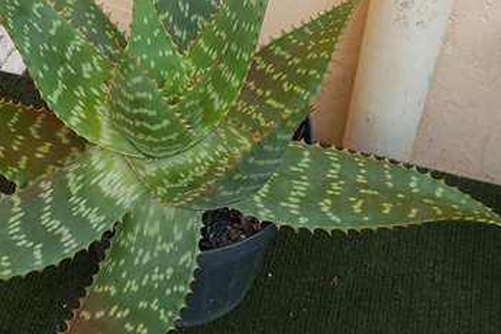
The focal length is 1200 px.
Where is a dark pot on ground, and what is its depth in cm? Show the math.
Pixel: (229, 262)
Edges: (191, 326), (310, 120)
Apparent span = sqrt((310 - 191)**2 + (326 - 120)**2) = 238 px
Actual span ~ 18.6 cm
Distance from the camera = focal length * actual span / apparent span = 1200 * 18.6 / 238 = 93.8 cm
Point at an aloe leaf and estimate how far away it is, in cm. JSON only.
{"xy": [10, 233], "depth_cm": 85.2}
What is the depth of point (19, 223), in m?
0.856
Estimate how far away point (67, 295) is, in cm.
103.4
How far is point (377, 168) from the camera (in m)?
0.874
